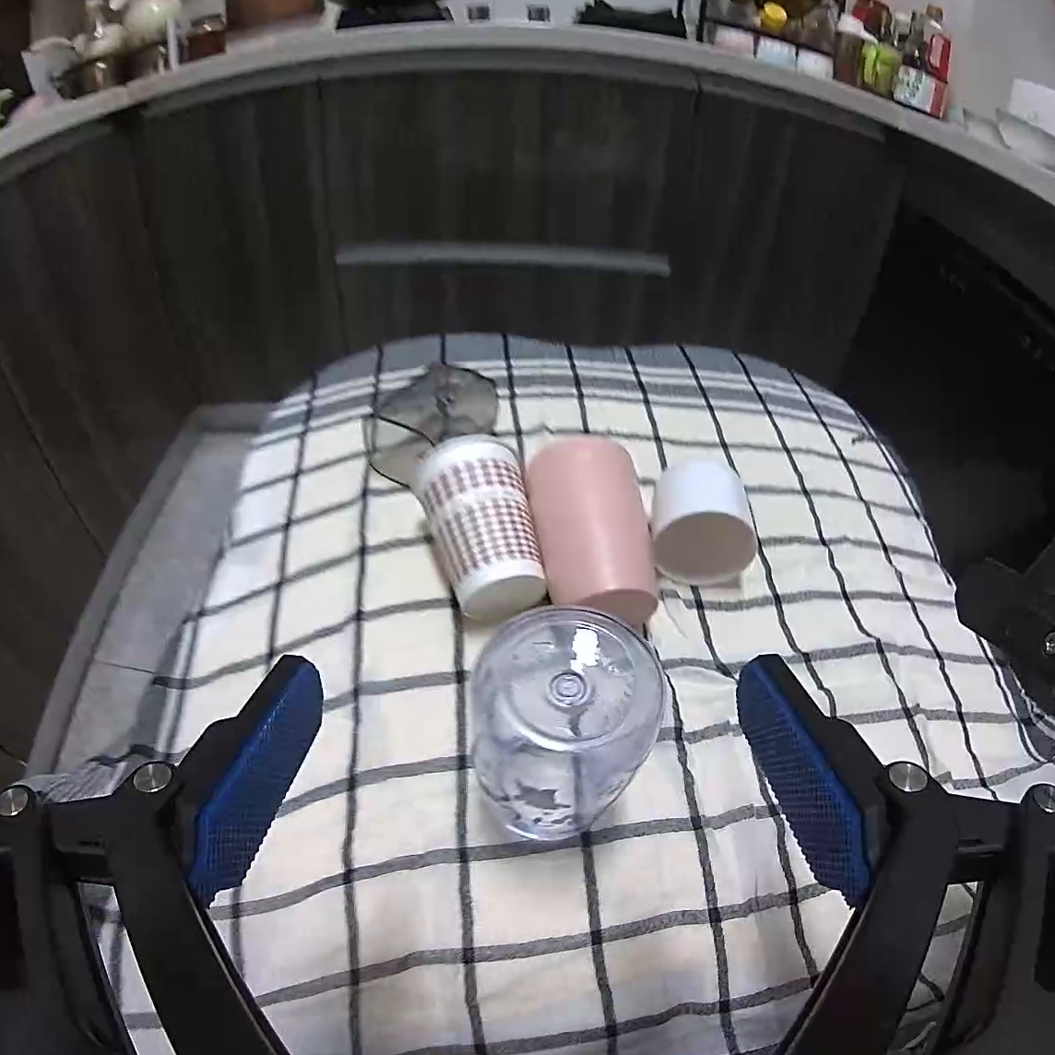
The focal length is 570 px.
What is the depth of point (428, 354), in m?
0.55
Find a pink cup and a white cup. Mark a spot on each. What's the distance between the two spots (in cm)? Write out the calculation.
Pink cup: pixel (584, 494), depth ≈ 33.2 cm
White cup: pixel (702, 524), depth ≈ 33.0 cm
Offset across the image ≈ 7.4 cm
Depth offset = 33.2 − 33.0 = 0.2 cm
Straight-line distance = √(offset across the image² + depth offset²) = √(7.4² + 0.2²) = 7.4 cm
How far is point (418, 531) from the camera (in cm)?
38.4
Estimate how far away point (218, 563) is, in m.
0.36
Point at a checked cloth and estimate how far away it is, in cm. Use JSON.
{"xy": [405, 940], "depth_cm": 20.4}
